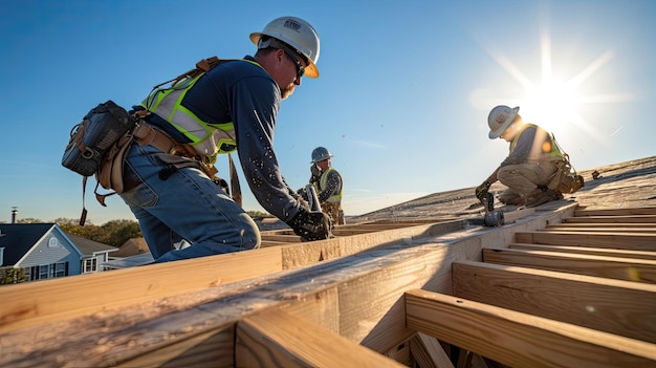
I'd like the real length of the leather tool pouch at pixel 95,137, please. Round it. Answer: 0.3 metres.
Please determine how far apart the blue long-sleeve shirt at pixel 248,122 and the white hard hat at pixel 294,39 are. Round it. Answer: 0.5 metres.
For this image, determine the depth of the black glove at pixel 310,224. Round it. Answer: 1.3 metres.
